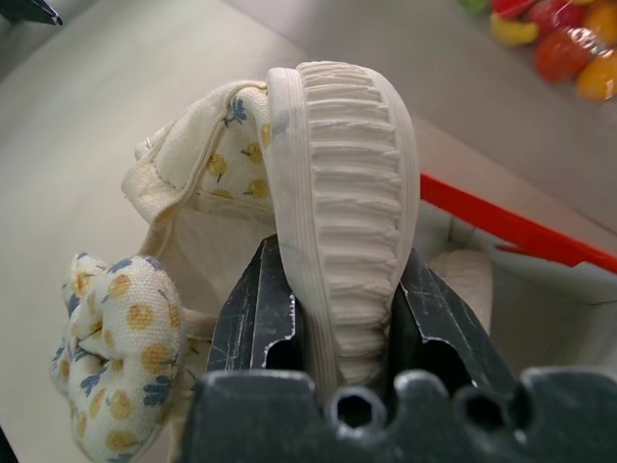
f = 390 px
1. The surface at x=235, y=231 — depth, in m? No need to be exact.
0.11m
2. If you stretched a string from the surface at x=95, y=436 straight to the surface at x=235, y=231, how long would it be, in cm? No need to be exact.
6cm
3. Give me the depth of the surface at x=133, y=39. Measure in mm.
308mm
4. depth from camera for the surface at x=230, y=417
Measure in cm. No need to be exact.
5cm
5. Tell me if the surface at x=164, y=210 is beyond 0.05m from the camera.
Yes
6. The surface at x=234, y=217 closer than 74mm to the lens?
No
